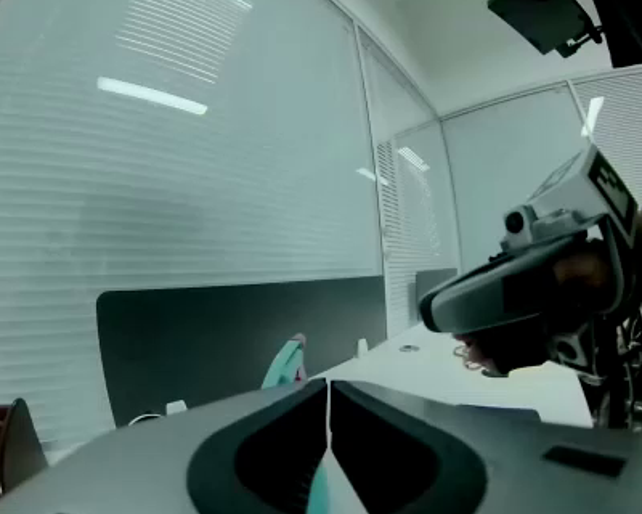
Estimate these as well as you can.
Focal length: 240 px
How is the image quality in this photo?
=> The picture is somewhat soft and has a greenish tint, with bright light reflections on the panels.
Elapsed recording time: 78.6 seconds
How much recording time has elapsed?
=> The elapsed recording time is 78.6 seconds.
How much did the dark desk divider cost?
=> Can't tell from the photo
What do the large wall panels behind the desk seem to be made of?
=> Glass, with blinds
how far between the point at <438, 394> and the spot near <291, 363>
=> 38.9 cm
Please tell me the depth of the spot near <291, 363> as seen from the camera.
=> Maybe 22.1 cm.
